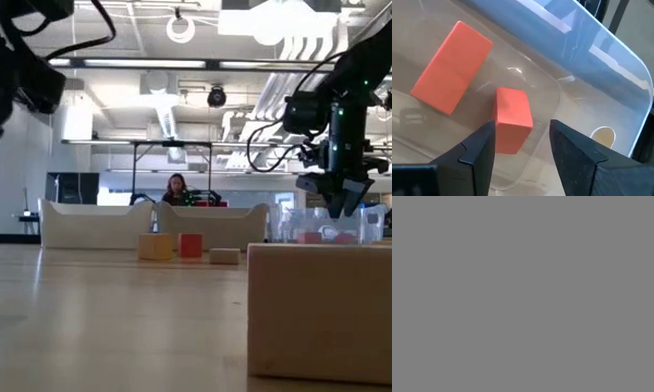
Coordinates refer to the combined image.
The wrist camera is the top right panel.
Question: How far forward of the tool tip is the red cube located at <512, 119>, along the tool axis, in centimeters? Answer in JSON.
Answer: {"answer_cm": 2.7}

